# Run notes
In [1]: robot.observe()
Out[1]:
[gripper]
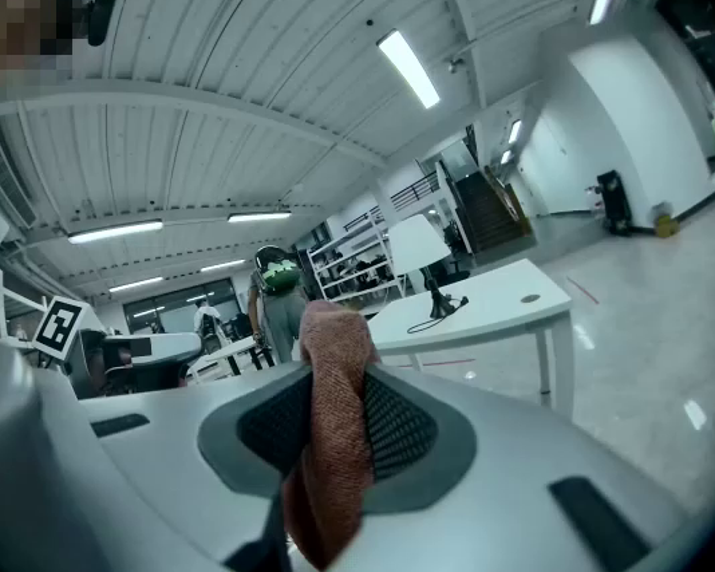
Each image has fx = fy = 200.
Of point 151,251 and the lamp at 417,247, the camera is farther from point 151,251.
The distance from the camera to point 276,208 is 360 cm.
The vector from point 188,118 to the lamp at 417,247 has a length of 225 cm.
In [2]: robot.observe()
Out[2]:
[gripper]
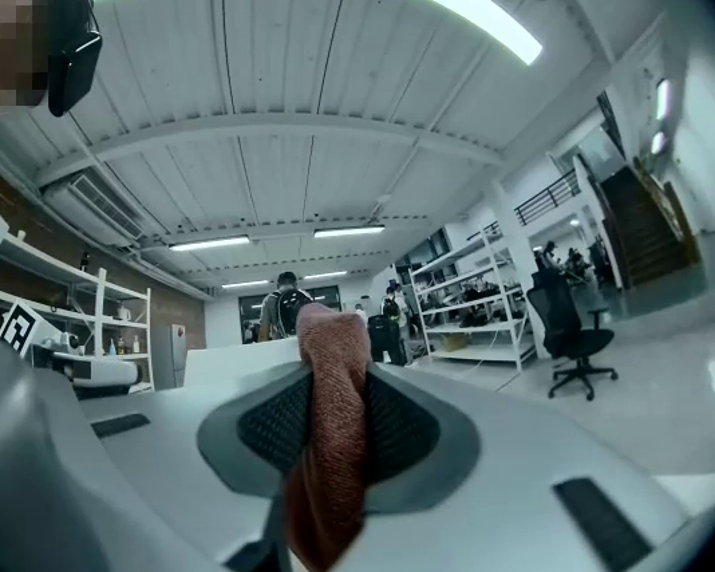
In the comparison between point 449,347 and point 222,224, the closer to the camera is point 222,224.
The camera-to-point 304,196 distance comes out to 256 cm.
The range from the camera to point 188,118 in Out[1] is 110 cm.
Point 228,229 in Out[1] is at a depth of 365 cm.
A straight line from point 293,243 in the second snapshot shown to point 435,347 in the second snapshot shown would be 375 cm long.
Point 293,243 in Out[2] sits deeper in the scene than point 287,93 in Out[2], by 280 cm.
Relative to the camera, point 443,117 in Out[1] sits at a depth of 261 cm.
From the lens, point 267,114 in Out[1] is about 142 cm away.
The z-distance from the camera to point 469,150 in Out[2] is 197 cm.
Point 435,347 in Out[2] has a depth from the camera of 427 cm.
